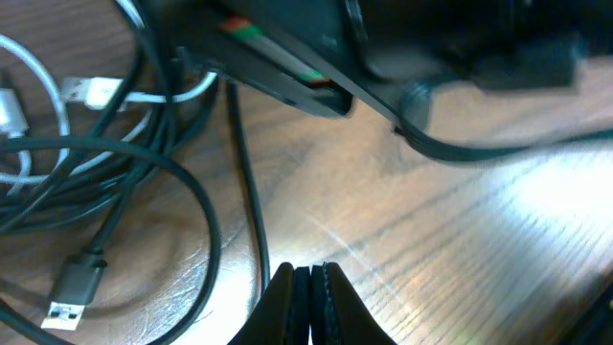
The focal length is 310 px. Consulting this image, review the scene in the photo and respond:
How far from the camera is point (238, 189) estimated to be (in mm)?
158

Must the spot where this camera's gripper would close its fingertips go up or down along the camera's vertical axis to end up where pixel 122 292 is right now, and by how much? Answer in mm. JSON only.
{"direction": "down", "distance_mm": 20}

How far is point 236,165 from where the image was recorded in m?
0.16

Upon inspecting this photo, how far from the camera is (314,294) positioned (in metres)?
0.08

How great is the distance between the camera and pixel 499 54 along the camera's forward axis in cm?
6.7

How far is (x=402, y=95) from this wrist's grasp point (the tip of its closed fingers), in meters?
0.07

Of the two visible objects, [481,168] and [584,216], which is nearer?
[481,168]

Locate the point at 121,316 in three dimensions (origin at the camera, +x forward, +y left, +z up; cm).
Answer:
(13.7, 8.4, -6.4)

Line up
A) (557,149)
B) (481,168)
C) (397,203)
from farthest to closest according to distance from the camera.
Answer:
(557,149) → (481,168) → (397,203)

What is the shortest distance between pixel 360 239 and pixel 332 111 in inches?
3.60

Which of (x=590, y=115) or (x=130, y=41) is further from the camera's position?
(x=590, y=115)

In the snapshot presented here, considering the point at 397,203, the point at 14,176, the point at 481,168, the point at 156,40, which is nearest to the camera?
the point at 14,176

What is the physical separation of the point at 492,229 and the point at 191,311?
19.4cm

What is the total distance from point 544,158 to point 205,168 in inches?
9.56

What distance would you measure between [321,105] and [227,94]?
0.240 feet

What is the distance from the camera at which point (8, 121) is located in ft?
0.42

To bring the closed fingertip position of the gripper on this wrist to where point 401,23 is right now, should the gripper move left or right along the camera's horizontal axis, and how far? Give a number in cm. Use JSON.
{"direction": "right", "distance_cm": 2.1}

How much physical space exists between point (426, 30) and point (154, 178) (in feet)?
0.43

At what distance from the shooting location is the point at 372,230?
0.592 feet

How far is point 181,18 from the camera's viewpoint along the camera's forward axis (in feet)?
0.21

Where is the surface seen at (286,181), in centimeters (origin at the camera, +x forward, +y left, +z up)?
(16.7, 1.2, -0.5)

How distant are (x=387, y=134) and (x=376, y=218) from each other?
0.05 meters

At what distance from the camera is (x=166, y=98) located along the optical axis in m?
0.15

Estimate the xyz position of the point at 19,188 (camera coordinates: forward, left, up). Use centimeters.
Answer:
(12.9, 12.1, -0.7)

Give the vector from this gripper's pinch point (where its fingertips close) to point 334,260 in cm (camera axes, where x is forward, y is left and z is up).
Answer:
(7.7, -1.5, -1.5)

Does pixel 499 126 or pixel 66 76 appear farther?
pixel 499 126

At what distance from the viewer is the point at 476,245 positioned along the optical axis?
204 millimetres
